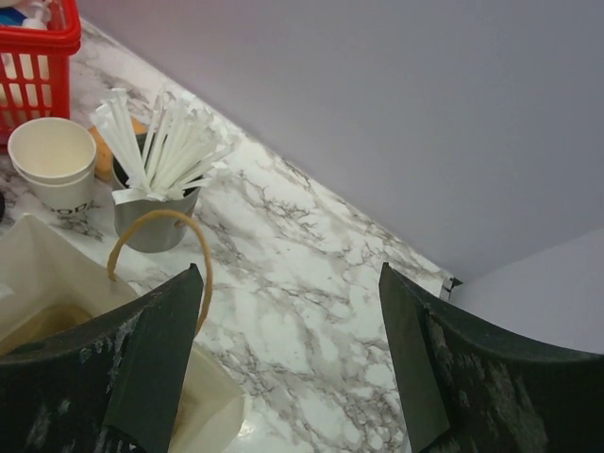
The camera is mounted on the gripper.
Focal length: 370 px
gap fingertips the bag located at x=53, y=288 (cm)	34.6
